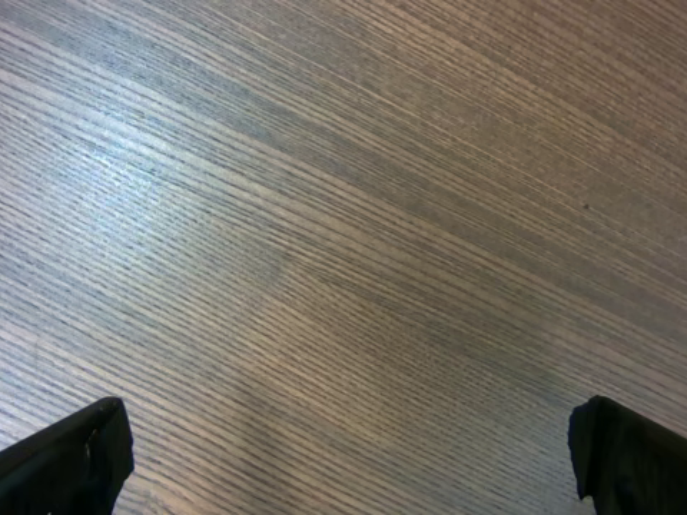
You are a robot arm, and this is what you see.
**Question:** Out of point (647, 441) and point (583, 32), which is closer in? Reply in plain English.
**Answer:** Comparing point (647, 441) and point (583, 32), the smaller distance from the camera belongs to point (647, 441).

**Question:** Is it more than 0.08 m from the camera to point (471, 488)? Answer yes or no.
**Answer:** yes

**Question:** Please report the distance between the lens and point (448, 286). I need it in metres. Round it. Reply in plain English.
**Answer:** The camera sees point (448, 286) at a depth of 0.17 m.

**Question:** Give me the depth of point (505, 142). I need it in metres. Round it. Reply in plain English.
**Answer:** In camera coordinates, point (505, 142) has a depth of 0.18 m.

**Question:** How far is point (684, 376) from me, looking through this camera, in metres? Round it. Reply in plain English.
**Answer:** The camera sees point (684, 376) at a depth of 0.18 m.

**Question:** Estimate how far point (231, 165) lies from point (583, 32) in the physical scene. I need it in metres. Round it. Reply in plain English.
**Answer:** Point (583, 32) and point (231, 165) sit about 0.15 m from each other.

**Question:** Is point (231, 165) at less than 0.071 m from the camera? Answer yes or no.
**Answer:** no

